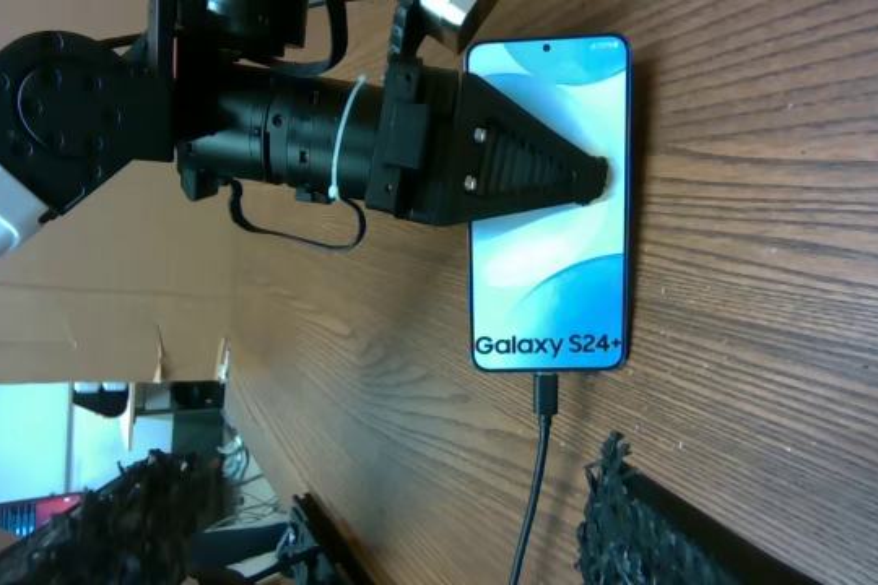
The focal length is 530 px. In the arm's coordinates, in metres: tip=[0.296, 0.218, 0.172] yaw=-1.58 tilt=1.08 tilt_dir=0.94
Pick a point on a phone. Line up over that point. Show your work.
Phone: pixel (547, 252)
Spot straight below the gripper: (812, 416)
Gap right in the image ~ -0.095 m
Gap up in the image ~ 0.072 m
Image right, in the arm's axes = (cos(yaw), sin(yaw)) = (cos(-1.58), sin(-1.58)) = (-0.009, -1.000)
Image up, in the arm's axes = (-sin(yaw), cos(yaw)) = (1.000, -0.009)
Move = gap right * image right + gap up * image up = -0.095 * (-0.009, -1.000) + 0.072 * (1.000, -0.009) = (0.073, 0.094) m
Goal = tip + move = (0.296, 0.218) + (0.073, 0.094) = (0.369, 0.312) m
Distance to move = sqrt(0.073**2 + 0.094**2) = 0.119 m
Lined up before moving (within 0.02 m)? 0.119 >= 0.02, so no
